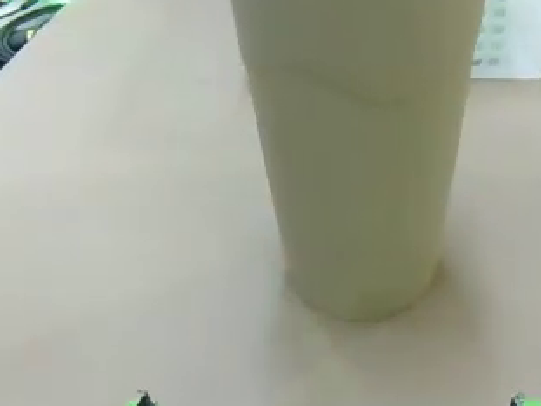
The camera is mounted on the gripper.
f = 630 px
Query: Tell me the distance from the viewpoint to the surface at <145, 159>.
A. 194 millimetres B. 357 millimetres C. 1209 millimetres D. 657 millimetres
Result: B. 357 millimetres
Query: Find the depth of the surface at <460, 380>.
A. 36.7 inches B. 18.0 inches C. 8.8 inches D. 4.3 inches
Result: C. 8.8 inches
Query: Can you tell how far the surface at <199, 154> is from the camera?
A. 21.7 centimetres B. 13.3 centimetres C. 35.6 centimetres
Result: C. 35.6 centimetres
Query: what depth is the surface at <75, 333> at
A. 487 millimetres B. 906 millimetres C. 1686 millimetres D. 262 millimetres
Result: D. 262 millimetres
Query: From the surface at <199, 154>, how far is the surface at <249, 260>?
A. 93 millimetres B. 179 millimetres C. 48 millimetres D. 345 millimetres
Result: A. 93 millimetres
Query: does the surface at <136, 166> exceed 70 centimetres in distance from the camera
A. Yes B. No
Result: B. No
